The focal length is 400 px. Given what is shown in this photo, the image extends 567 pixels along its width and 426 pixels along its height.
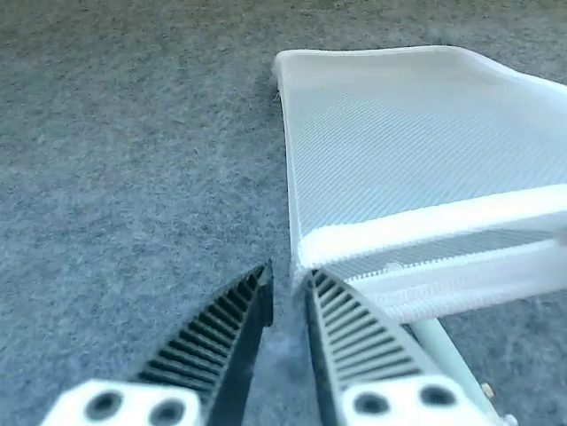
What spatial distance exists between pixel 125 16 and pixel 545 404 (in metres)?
0.425

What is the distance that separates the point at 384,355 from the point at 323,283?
0.032 m

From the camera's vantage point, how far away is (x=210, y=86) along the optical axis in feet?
1.010

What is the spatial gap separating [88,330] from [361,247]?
149mm

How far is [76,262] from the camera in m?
0.223

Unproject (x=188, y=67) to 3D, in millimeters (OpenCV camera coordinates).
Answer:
(-77, -117, 325)

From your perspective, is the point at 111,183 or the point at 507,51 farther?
the point at 507,51

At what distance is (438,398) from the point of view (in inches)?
3.00

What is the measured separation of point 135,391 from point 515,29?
38.3 centimetres

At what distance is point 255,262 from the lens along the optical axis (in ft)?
0.708

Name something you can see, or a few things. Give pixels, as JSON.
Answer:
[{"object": "white mesh pouch", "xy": [416, 151]}]

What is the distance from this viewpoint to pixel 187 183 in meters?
0.252

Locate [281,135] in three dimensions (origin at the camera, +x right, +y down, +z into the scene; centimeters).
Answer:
(-0.2, -5.2, 27.3)

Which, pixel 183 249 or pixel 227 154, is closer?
pixel 183 249

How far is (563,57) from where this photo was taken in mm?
303

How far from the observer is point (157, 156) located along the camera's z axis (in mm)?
267

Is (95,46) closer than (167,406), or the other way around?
(167,406)

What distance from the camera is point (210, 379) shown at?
86 mm
